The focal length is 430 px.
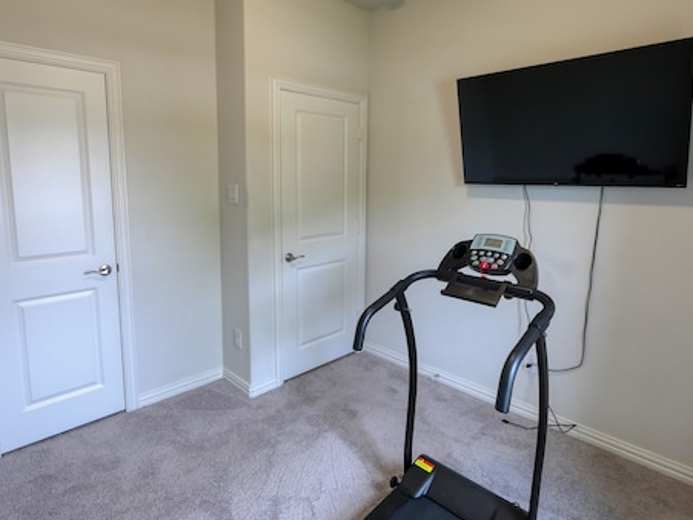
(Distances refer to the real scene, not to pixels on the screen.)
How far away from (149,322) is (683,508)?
2.97 metres

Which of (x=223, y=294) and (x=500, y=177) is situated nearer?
(x=500, y=177)

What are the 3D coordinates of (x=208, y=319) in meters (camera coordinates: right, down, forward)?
(-0.97, 0.41, 3.06)

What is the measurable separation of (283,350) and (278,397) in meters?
0.32

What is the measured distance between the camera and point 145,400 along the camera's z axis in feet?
9.24

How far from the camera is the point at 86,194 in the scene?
2.39m

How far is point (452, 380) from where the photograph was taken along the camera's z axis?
10.1ft

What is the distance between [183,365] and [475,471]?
1.94 metres

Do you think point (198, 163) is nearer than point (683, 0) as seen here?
No

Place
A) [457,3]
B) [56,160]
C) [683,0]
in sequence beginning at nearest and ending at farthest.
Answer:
[683,0] → [56,160] → [457,3]

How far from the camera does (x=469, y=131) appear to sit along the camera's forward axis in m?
2.55

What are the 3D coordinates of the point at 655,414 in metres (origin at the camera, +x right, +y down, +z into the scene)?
(1.59, 0.78, 2.25)

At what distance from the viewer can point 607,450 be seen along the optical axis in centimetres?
240

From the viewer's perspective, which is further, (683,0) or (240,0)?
(240,0)

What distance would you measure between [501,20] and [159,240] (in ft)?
8.23

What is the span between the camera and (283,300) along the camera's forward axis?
3022 mm

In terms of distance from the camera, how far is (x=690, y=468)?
7.12 ft

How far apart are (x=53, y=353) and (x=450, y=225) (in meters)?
2.51

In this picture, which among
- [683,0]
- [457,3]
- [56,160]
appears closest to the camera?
[683,0]

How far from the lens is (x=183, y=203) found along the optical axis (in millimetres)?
2793

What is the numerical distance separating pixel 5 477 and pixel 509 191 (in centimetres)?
306

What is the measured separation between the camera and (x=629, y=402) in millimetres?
2332

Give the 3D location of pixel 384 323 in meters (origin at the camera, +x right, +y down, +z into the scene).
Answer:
(0.31, 0.50, 3.48)
